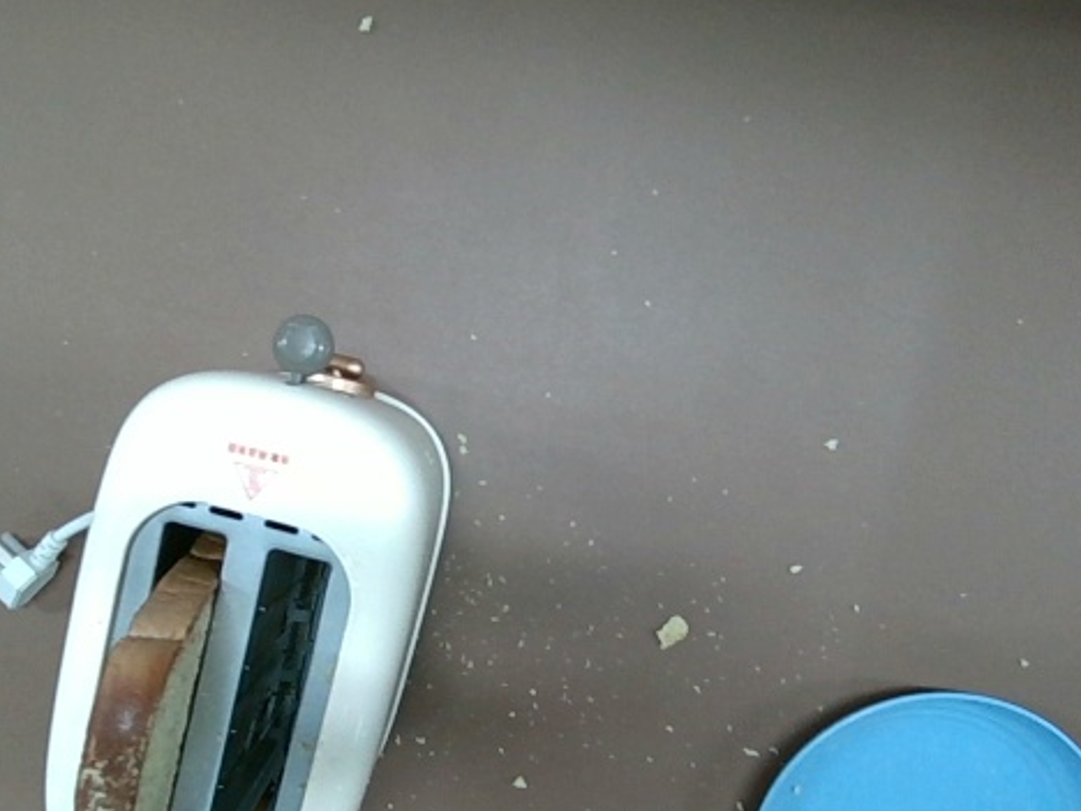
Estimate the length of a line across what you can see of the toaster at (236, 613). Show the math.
True size: about 13.4 cm
Edge pixels: (79, 572), (410, 660)
Size in the image = sqrt((410 - 79)^2 + (660 - 572)^2) = 342 px
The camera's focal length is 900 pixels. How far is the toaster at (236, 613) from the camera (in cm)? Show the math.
Distance = focal length * true size / size in the image = 900 * 13.4 / 342 = 35.3 cm
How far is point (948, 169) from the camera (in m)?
0.455
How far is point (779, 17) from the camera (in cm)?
45.0
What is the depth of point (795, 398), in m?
0.475
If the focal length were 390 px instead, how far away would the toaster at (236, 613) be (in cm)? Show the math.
Distance = focal length * true size / size in the image = 390 * 13.4 / 342 = 15.3 cm
